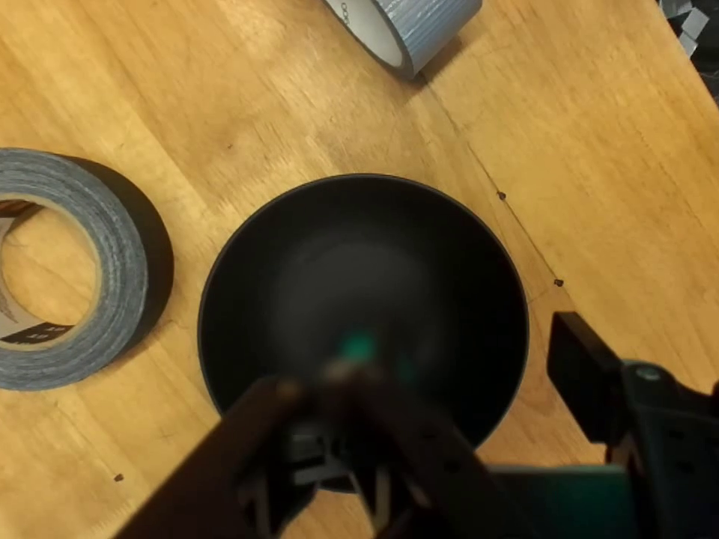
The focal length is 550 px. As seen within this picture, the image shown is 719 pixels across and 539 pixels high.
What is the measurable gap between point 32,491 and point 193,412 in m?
0.115

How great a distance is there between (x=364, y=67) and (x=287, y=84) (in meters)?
0.047

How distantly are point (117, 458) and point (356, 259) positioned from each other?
0.201 meters

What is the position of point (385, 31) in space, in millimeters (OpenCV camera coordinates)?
(15, -134, 309)

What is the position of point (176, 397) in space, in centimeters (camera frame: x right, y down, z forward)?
(-11.7, 8.2, 35.5)

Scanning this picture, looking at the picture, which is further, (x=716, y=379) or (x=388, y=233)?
(x=716, y=379)

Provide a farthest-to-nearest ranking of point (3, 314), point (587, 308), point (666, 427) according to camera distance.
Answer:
point (587, 308)
point (3, 314)
point (666, 427)

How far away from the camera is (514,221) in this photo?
1.139 ft

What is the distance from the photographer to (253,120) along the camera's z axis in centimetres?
33.6

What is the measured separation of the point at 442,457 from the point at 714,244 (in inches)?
13.57

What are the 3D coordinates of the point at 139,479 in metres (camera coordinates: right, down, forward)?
(-0.142, 0.136, 0.361)

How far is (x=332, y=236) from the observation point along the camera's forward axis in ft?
1.086

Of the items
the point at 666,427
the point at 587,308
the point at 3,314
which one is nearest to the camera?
the point at 666,427

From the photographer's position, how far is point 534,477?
0.093m

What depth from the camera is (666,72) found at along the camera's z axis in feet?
1.107

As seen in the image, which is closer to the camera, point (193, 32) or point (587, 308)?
point (193, 32)

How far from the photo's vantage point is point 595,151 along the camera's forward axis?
34.3 centimetres

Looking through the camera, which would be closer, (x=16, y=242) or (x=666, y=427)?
(x=666, y=427)

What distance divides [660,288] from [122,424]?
0.360 m

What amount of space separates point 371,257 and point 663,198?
0.631 ft

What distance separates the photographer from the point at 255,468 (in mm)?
94

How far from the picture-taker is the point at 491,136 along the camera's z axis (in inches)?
13.39

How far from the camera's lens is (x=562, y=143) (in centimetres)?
34.2
